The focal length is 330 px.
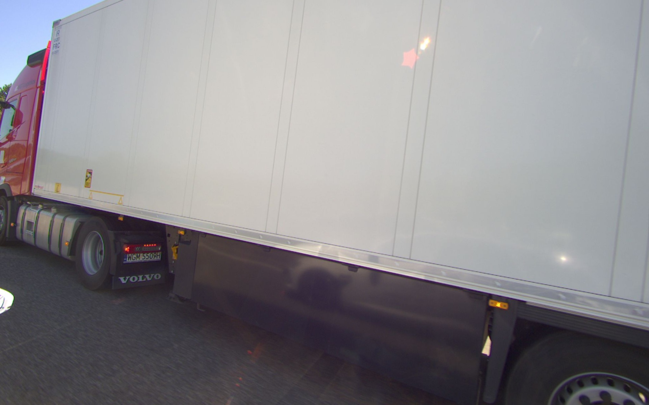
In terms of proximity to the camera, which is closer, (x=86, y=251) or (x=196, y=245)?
(x=196, y=245)

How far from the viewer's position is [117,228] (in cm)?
460

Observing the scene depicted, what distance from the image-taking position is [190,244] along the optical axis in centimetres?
399

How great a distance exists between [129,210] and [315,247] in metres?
2.80

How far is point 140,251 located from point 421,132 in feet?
12.1

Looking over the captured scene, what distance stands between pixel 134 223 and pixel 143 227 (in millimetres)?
305

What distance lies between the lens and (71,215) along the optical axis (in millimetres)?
5196

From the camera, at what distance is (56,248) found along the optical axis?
205 inches

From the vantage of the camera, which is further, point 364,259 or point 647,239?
point 364,259

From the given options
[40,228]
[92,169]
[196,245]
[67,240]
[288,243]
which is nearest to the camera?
[288,243]

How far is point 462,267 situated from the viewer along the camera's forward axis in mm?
2136

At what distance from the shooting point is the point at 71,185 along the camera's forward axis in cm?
496

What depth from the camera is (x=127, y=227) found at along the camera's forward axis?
470cm

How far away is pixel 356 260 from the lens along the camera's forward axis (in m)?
2.43

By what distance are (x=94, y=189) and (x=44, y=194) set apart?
191cm

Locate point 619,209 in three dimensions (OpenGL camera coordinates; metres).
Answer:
(1.64, 0.01, -1.86)

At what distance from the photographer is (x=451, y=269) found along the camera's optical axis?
2151 millimetres

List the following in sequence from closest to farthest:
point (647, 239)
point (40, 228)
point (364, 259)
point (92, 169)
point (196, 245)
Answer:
point (647, 239)
point (364, 259)
point (196, 245)
point (92, 169)
point (40, 228)

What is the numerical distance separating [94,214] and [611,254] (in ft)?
21.7

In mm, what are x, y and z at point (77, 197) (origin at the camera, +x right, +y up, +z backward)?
(-3586, 194, -4816)

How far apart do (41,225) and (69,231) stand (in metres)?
1.10

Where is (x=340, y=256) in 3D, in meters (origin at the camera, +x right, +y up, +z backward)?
(0.11, -0.33, -2.52)

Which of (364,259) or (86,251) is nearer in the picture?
(364,259)
